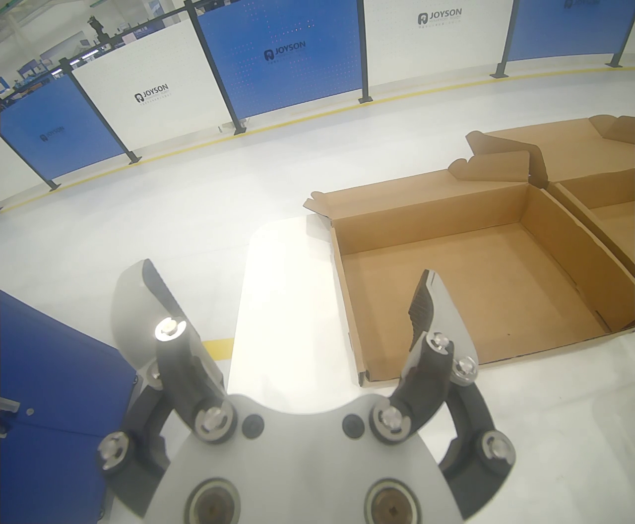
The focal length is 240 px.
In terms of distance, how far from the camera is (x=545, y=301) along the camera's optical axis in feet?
0.943

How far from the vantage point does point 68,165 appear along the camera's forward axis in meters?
3.071

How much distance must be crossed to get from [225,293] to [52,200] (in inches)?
135.10

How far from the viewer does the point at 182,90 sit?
2.504 metres

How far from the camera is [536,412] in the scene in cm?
22.5

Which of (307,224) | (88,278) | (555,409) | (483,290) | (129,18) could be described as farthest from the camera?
(129,18)

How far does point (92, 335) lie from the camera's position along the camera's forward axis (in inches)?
52.50

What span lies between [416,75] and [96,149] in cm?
403.0

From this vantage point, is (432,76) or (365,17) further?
(432,76)

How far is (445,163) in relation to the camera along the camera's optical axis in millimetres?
1655

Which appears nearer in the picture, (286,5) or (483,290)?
(483,290)

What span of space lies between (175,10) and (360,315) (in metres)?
3.209

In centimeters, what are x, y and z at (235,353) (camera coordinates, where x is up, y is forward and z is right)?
(-13.2, 33.7, -10.3)

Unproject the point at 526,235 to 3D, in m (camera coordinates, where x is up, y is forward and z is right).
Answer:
(0.041, 0.358, 0.347)

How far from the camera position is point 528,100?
1974mm

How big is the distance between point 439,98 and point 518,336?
2941 mm

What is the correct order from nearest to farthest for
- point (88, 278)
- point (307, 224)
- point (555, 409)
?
1. point (555, 409)
2. point (307, 224)
3. point (88, 278)

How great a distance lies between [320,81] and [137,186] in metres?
2.296

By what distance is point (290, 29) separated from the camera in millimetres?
2073

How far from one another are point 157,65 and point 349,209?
3160mm

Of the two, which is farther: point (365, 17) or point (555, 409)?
point (365, 17)

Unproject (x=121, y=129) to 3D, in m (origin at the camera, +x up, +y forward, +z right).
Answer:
(1.638, 2.784, -2.299)

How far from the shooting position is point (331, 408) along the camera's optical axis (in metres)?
0.272
